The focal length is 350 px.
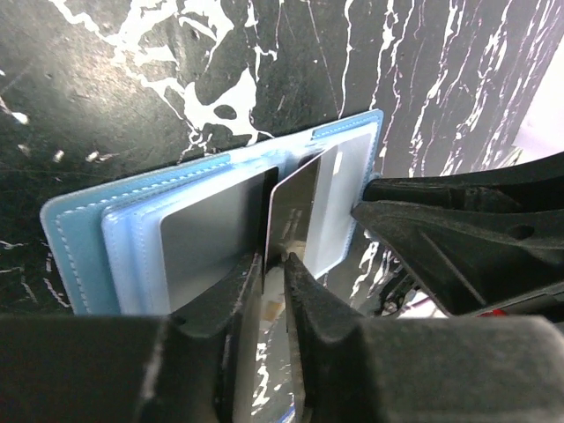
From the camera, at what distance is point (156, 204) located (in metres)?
0.101

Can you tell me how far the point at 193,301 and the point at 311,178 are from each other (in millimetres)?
77

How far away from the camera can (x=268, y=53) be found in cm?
11.3

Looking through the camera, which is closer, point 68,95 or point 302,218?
point 68,95

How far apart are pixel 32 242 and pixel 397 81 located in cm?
17.6

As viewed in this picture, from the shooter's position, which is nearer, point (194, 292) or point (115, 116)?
point (115, 116)

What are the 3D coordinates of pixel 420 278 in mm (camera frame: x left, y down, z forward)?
(-79, 35, 186)

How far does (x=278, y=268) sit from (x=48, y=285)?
0.088 meters

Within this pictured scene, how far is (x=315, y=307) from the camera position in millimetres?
85

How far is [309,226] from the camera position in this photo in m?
0.166

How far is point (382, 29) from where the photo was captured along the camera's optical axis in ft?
0.496

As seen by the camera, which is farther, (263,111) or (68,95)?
(263,111)

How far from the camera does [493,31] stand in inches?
9.71

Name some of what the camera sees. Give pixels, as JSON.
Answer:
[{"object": "dark band", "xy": [295, 207]}]

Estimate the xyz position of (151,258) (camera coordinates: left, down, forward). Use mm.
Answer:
(38, 14, 106)

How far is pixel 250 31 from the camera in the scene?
10.4cm

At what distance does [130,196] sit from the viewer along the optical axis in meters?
0.098
